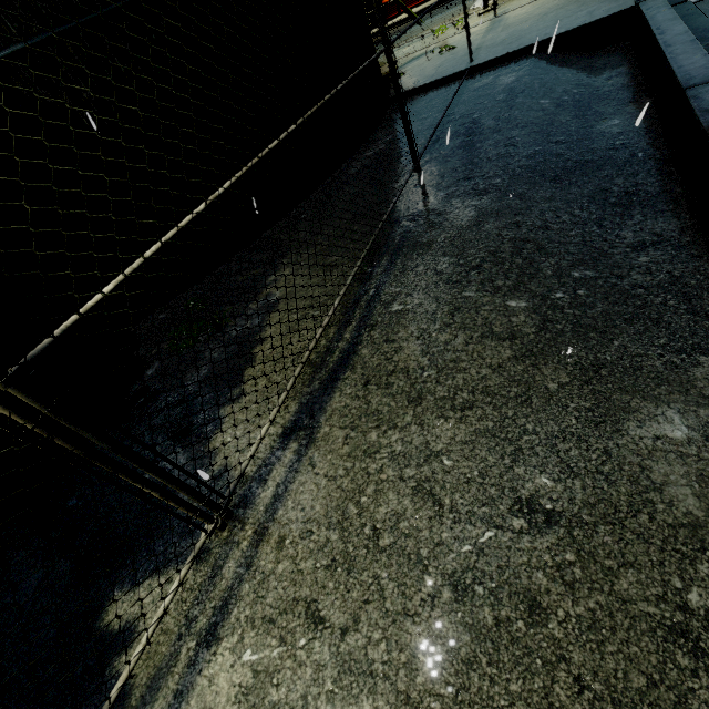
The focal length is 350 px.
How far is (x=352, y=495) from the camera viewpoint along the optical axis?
2154 mm

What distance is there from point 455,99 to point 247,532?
8183 millimetres

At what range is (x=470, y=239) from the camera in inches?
139

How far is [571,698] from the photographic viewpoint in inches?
55.1

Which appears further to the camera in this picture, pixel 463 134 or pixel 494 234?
pixel 463 134

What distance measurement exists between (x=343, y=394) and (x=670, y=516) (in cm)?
196

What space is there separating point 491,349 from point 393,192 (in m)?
3.37

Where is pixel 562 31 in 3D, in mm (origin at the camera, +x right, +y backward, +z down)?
(4005, -6836, -6227)

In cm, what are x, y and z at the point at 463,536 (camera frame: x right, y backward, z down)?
(56, -181, 93)

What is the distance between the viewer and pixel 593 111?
16.7ft

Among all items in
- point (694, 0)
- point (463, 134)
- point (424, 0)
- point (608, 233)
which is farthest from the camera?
point (424, 0)

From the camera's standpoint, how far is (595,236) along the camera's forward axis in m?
3.27

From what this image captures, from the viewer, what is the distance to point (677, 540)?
163 cm

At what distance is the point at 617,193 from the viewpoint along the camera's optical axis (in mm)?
3537

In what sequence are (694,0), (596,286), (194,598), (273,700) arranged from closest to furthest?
(273,700)
(194,598)
(596,286)
(694,0)

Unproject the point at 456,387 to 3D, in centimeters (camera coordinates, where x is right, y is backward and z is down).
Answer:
(70, -241, 22)

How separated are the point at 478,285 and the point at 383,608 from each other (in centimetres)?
242

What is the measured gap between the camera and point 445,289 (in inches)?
124

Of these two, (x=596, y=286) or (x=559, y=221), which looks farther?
(x=559, y=221)

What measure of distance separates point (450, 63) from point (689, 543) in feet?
34.8

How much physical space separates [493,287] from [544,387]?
3.45 ft

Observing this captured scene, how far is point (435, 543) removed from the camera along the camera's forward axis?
182 cm

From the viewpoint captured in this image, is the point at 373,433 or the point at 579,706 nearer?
the point at 579,706
